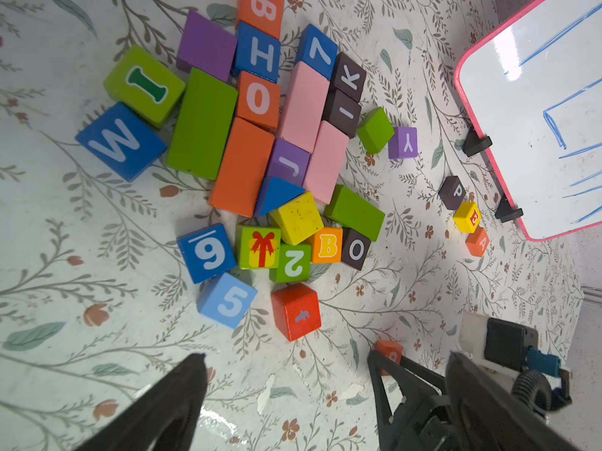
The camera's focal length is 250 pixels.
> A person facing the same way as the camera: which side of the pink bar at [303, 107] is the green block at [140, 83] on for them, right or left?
left
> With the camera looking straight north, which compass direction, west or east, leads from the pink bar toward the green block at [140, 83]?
west
